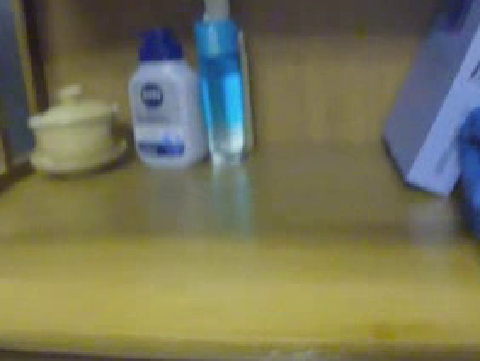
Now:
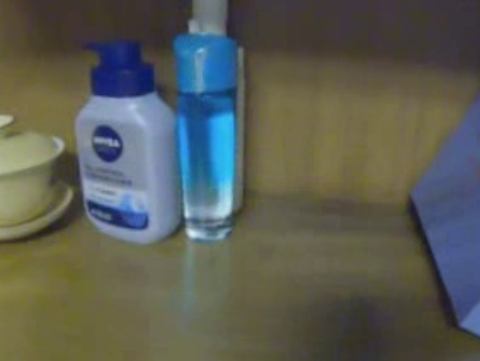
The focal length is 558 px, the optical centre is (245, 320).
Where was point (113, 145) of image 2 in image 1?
[156, 96]
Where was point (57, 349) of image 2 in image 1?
[122, 214]
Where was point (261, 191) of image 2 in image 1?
[268, 139]
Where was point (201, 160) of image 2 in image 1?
[219, 108]
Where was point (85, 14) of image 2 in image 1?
[129, 19]
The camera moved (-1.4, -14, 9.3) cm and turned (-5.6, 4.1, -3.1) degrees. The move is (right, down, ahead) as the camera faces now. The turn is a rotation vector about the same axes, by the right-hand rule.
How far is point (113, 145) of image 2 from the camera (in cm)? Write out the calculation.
Match in image 1: (156, 96)
Lens distortion: too large to triangulate
Depth by eye ≈ 29.5 cm
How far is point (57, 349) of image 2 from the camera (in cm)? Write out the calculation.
Match in image 1: (122, 214)
Lens distortion: too large to triangulate
Depth by eye ≈ 25.7 cm
